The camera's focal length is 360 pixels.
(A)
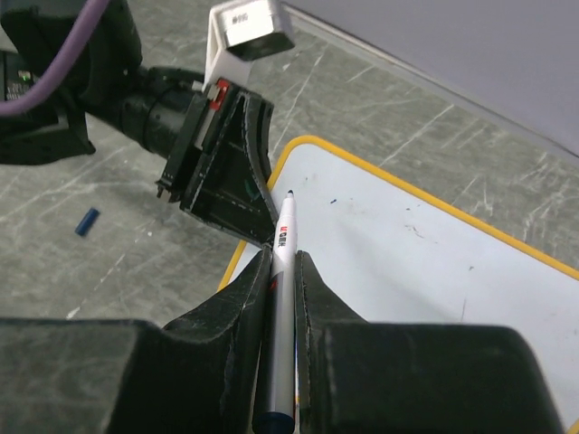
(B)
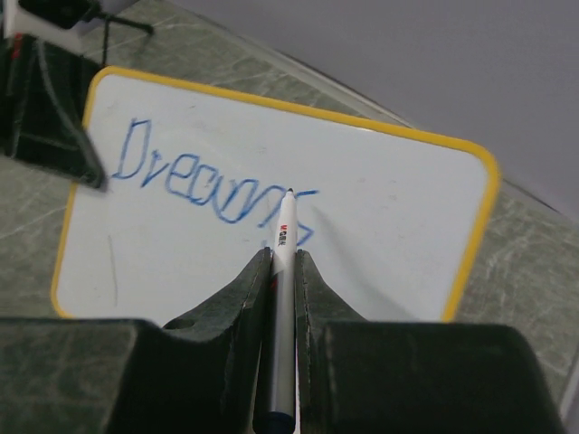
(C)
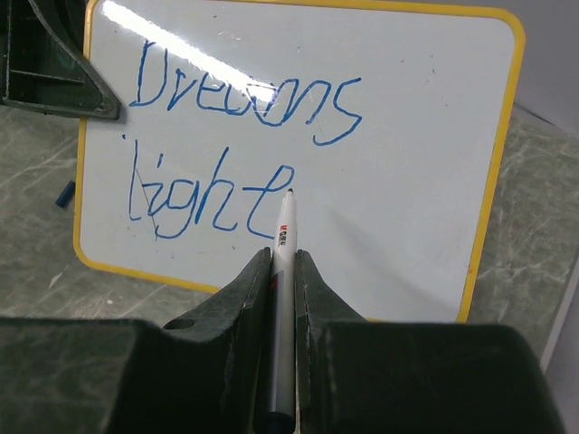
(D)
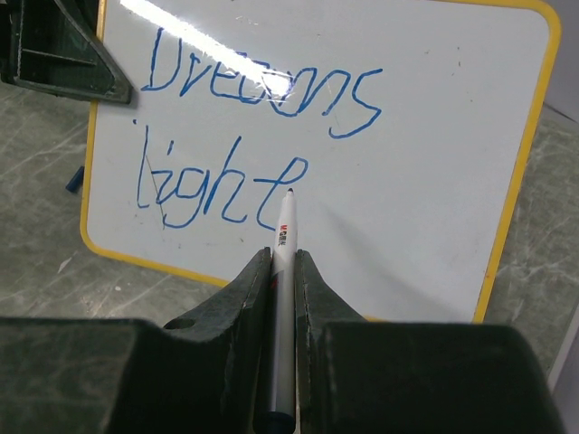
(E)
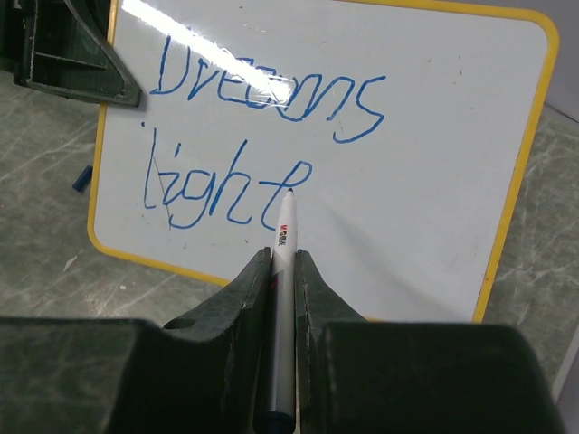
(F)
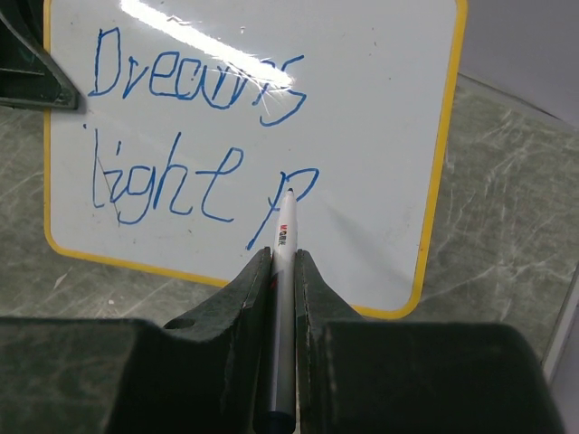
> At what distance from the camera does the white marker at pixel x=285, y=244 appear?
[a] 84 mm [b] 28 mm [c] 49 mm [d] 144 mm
[d]
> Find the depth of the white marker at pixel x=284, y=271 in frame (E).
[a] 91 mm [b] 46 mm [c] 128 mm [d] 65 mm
[c]
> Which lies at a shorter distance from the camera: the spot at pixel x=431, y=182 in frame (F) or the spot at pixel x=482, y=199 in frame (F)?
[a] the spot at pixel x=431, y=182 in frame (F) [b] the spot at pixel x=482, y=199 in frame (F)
[a]
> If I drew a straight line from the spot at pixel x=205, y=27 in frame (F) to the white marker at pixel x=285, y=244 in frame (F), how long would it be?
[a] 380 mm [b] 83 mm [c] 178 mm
[c]
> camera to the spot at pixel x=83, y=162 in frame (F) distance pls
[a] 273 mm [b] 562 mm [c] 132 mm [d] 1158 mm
[a]
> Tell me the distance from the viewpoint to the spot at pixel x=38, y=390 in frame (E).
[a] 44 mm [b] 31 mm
[b]
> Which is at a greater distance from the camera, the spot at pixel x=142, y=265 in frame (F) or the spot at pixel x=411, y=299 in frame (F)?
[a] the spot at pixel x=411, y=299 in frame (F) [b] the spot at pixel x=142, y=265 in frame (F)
[b]
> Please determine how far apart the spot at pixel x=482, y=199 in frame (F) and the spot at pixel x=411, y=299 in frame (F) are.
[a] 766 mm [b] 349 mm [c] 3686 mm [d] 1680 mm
[b]
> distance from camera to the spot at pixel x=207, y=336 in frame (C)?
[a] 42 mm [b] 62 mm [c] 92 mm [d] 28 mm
[b]
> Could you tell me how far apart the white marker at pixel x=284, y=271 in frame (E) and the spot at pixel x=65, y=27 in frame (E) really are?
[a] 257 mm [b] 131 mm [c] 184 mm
[a]
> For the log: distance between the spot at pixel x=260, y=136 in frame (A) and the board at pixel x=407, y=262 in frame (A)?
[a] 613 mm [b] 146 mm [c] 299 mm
[b]
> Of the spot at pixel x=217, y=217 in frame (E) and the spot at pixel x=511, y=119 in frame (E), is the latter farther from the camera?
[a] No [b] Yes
[a]
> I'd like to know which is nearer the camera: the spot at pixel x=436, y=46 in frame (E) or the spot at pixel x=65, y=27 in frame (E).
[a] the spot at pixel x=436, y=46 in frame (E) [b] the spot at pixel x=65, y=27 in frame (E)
[a]
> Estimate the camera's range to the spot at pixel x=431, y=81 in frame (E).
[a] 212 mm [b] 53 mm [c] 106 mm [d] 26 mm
[a]
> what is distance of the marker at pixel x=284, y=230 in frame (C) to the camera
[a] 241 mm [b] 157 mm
[b]
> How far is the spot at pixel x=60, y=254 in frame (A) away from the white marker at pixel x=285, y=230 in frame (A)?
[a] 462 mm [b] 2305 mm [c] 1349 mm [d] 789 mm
[a]
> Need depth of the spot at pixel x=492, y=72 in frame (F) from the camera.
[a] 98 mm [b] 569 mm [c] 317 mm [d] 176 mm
[b]
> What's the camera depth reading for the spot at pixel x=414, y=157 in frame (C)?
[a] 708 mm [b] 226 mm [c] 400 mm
[b]
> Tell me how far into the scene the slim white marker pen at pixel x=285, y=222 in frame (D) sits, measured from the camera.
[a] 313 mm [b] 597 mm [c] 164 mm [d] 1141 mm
[c]
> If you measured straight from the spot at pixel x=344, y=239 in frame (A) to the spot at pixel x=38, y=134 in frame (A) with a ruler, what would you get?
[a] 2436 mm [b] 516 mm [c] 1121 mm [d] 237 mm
[d]
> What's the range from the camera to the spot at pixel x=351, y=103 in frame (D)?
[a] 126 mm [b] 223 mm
[b]
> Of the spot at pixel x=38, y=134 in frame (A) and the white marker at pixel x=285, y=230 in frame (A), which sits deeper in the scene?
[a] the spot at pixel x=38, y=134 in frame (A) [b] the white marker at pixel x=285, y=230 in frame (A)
[a]
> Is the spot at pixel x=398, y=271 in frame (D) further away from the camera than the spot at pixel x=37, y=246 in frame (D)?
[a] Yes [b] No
[b]
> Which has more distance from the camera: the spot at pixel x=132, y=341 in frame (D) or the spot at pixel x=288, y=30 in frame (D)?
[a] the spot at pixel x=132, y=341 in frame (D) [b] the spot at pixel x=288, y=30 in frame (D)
[b]
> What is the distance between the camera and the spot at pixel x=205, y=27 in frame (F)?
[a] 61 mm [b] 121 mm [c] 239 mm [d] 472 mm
[c]
